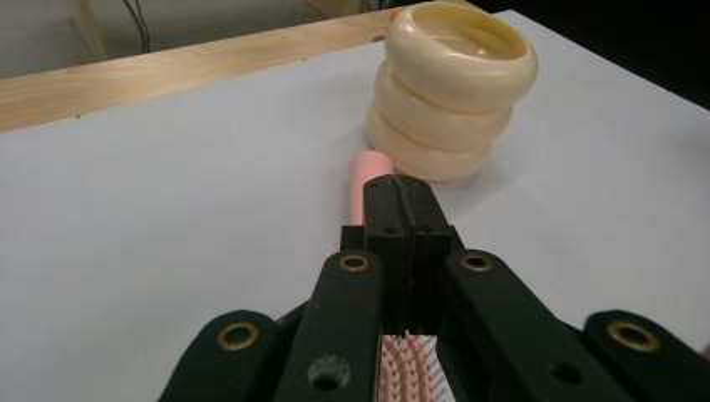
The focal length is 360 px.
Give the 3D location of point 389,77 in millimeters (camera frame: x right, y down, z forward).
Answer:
(23, -84, 247)

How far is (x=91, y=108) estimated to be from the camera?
0.974 ft

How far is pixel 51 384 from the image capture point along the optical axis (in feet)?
0.52

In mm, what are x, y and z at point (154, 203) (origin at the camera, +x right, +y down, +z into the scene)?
(-126, 1, 228)

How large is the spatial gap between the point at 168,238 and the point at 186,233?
0.01 metres

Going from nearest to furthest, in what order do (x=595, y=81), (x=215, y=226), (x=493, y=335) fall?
(x=493, y=335) < (x=215, y=226) < (x=595, y=81)

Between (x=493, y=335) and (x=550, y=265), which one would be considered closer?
(x=493, y=335)

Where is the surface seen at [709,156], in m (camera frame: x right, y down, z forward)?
(0.369, -0.047, 0.377)

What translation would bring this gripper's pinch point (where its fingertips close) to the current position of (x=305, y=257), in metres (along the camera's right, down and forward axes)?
(-0.040, 0.032, 0.110)

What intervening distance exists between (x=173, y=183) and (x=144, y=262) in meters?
0.06

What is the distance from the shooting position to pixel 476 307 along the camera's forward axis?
0.06 metres

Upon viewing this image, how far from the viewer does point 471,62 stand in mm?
210

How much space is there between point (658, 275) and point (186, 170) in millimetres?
344

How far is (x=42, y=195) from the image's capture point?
218mm

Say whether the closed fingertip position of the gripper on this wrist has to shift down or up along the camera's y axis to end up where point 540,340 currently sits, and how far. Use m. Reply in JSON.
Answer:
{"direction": "down", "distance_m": 0.019}

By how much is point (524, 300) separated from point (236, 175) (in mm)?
225

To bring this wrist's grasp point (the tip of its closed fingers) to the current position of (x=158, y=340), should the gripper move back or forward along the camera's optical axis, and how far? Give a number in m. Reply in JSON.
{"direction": "forward", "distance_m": 0.065}

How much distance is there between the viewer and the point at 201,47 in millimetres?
385

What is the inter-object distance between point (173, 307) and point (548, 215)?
0.874ft

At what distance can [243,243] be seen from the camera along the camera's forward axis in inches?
8.65

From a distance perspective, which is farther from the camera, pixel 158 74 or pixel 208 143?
pixel 158 74

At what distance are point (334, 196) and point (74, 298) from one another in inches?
6.16

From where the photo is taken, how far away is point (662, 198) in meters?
0.32

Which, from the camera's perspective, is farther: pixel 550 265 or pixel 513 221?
pixel 513 221

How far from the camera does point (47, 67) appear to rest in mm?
1356

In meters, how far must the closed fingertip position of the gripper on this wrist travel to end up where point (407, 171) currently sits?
0.17

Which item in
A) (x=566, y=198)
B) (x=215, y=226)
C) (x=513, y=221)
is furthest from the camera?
(x=566, y=198)
